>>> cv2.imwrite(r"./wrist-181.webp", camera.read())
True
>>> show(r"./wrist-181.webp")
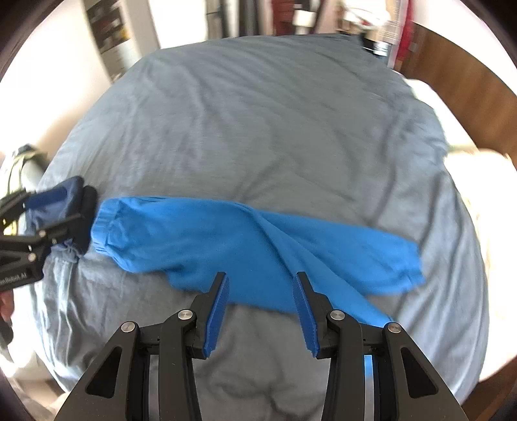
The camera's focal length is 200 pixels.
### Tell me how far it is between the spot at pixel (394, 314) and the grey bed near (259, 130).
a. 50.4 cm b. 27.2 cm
a

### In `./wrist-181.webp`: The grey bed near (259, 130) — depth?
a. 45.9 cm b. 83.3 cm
a

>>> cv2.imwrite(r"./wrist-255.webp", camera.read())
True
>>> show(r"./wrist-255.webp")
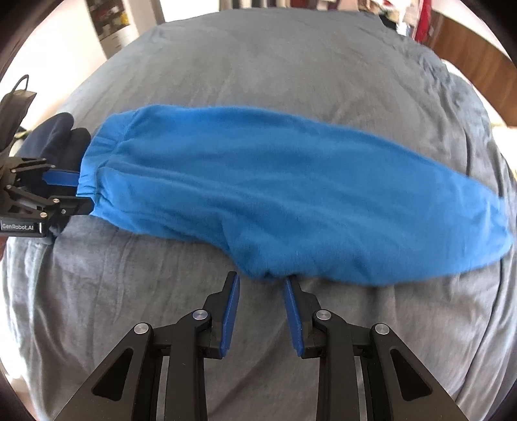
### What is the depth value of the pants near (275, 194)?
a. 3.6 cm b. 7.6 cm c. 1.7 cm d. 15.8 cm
d

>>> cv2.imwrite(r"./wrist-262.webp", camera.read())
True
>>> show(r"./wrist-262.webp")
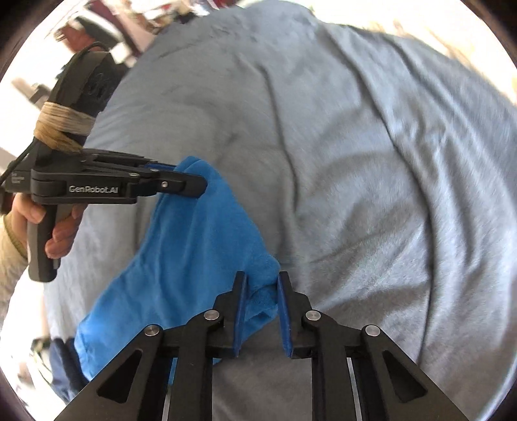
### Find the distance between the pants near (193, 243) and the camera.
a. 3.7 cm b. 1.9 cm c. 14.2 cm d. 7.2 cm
c

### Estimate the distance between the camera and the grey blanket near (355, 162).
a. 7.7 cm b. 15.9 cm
b

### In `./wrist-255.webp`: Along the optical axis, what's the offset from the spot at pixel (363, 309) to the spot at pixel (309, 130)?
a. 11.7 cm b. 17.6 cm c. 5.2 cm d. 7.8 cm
c

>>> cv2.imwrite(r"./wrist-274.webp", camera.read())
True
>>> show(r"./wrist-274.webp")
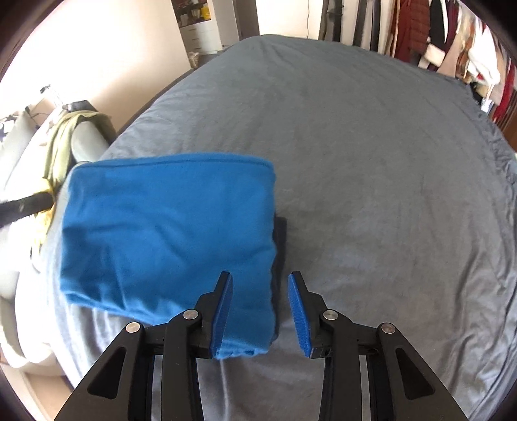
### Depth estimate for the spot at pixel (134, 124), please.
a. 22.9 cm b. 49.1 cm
b

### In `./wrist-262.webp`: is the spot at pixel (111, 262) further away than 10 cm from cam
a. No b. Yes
b

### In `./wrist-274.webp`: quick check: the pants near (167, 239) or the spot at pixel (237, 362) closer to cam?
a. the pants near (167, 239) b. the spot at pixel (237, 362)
a

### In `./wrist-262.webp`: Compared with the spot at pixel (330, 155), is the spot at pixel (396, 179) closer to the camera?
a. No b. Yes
b

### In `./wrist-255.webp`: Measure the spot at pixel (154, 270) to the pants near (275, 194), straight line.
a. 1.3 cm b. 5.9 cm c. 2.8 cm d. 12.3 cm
d

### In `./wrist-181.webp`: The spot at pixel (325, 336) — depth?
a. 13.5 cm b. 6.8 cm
b

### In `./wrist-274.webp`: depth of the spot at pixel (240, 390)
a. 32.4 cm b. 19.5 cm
b

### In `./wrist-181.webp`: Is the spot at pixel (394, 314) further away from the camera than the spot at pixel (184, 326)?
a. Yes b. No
a

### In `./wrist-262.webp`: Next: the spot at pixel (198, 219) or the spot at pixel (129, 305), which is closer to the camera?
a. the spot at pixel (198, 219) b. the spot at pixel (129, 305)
a

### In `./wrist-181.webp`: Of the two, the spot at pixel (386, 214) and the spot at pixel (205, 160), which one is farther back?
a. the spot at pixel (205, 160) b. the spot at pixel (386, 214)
a

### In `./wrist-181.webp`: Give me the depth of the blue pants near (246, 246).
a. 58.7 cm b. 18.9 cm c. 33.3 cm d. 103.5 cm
c

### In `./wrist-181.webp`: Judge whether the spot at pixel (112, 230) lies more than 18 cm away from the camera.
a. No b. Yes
b

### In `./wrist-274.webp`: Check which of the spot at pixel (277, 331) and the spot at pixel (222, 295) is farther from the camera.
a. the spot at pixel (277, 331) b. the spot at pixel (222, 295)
a

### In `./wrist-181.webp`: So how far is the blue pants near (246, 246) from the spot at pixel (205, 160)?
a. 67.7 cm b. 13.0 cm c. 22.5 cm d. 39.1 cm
c

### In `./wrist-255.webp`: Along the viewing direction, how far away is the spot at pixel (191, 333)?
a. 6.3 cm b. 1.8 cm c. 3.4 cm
a

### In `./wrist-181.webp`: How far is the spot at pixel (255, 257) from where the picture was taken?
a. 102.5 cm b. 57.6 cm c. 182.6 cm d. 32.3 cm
d

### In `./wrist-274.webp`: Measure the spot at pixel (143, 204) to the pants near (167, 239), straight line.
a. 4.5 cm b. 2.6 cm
a

